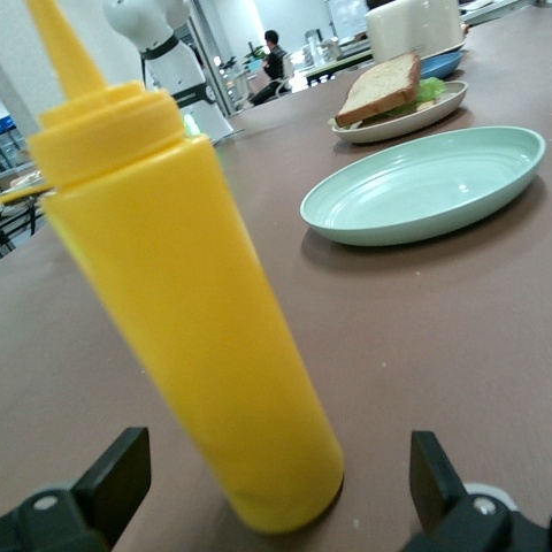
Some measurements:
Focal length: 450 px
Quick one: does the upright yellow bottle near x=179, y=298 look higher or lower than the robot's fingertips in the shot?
higher
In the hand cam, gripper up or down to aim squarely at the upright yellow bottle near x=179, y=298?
up
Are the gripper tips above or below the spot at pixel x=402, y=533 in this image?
above
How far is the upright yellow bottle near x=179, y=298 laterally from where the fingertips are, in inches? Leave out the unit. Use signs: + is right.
-0.9
